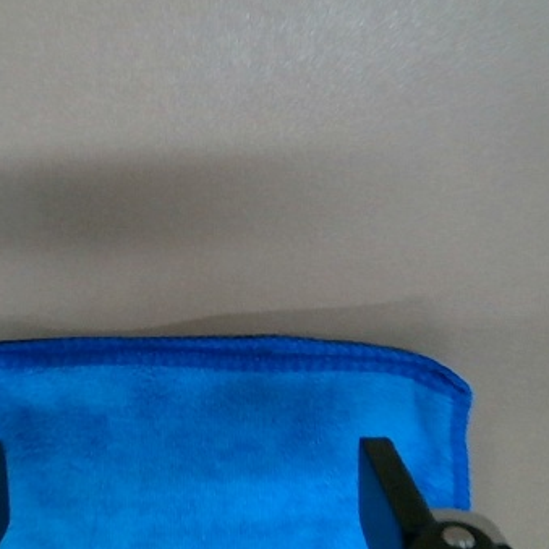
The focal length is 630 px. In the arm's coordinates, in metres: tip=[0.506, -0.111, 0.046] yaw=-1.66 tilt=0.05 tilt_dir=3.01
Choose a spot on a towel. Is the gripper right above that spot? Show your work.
Towel: pixel (182, 467)
Going straight down, the gripper lands at: (190, 382)
Offset right in the image: about -0.004 m
Offset up in the image: about -0.032 m
Image right, in the arm's axes = (cos(yaw), sin(yaw)) = (cos(-1.66), sin(-1.66)) = (-0.089, -0.996)
Image up, in the arm's axes = (-sin(yaw), cos(yaw)) = (0.996, -0.089)
Move = offset right * image right + offset up * image up = -0.004 * (-0.089, -0.996) + (-0.032) * (0.996, -0.089) = (-0.032, 0.007) m
New position = tip + move = (0.506, -0.111) + (-0.032, 0.007) = (0.474, -0.104) m
Length of the move = sqrt((-0.032)^2 + 0.007^2) = 0.033 m
Lined up (within 0.02 m)? 0.033 >= 0.02, so no
